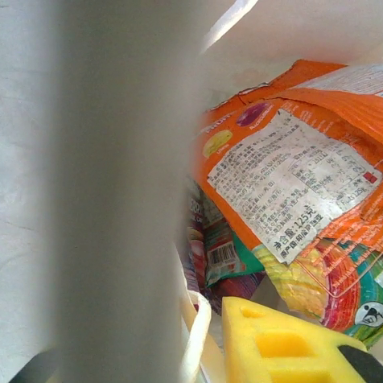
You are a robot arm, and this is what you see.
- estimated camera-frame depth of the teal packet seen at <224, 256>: 28.4 cm
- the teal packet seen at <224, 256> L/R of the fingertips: Right
